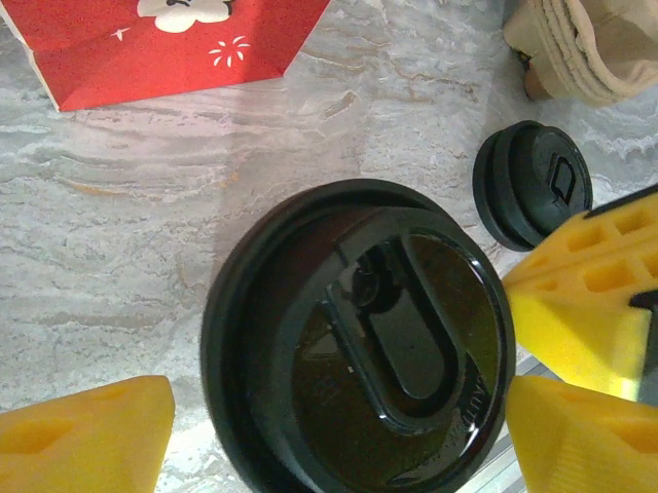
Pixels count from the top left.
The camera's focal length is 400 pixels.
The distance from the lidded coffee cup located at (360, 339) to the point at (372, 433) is 24 mm.
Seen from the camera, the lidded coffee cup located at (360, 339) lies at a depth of 96 mm.
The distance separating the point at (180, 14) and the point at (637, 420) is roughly 179 mm.
